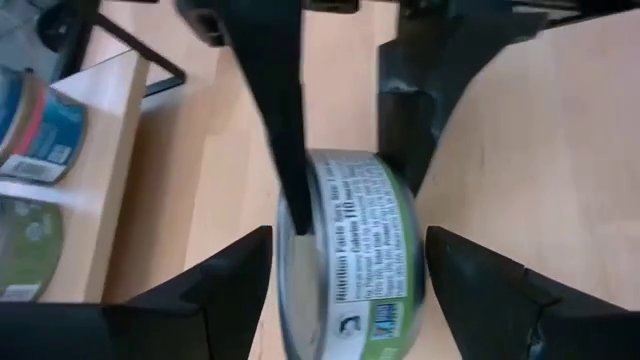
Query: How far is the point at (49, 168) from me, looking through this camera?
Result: 24.5 cm
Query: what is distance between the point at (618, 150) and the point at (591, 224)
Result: 3.4 cm
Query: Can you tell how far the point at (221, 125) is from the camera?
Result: 25.4 cm
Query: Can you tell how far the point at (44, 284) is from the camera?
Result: 22.4 cm
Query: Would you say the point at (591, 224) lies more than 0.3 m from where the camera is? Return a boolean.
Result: false
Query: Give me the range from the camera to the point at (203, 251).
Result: 22.8 cm
